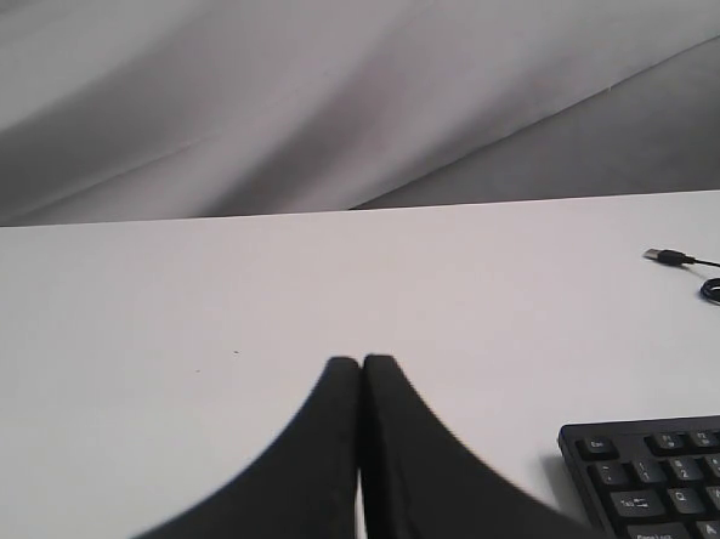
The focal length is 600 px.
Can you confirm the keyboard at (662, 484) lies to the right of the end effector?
Yes
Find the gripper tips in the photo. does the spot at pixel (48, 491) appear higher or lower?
Lower
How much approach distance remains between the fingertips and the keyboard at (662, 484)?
0.141 m
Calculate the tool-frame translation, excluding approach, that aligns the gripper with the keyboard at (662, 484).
0.150 m to the right, then 0.135 m down
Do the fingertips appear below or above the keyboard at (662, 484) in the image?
Above
